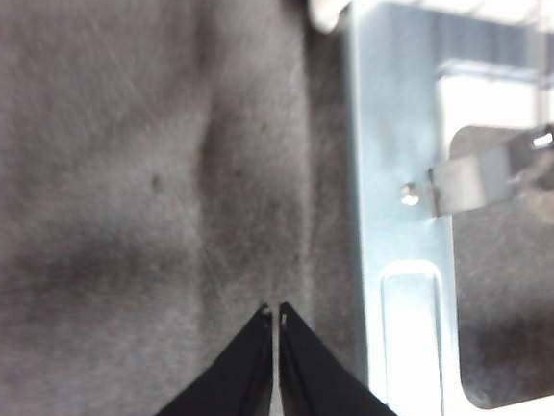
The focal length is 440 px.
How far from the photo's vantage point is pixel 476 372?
17.9 cm

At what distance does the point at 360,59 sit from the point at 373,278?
6.2 centimetres

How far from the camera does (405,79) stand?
0.128 m

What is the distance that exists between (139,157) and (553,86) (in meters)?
0.143

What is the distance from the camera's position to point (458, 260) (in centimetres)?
18.0

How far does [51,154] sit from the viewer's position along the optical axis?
13.0 centimetres

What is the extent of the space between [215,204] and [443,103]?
0.079 m

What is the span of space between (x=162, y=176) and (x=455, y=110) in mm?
95

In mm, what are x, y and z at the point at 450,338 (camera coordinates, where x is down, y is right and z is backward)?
(37, 50, -125)

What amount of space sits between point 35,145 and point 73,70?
26 mm

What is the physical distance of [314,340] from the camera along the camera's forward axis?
9.6 centimetres

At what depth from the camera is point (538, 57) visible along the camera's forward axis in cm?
14.9

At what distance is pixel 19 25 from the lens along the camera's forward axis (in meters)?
0.130

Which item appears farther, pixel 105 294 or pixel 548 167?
pixel 105 294

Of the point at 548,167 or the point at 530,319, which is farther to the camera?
the point at 530,319

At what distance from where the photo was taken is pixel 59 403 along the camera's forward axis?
0.125m

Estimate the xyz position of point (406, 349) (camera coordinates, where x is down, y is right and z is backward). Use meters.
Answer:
(0.039, 0.035, -0.120)

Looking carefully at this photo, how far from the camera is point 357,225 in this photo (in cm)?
12.0

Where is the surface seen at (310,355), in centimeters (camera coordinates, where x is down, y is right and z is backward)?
(3.0, 0.7, -8.9)

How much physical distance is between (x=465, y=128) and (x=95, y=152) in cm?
11.6

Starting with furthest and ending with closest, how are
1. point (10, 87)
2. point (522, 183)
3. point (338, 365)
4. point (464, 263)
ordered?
point (464, 263)
point (10, 87)
point (522, 183)
point (338, 365)

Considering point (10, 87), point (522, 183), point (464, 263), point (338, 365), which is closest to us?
point (338, 365)
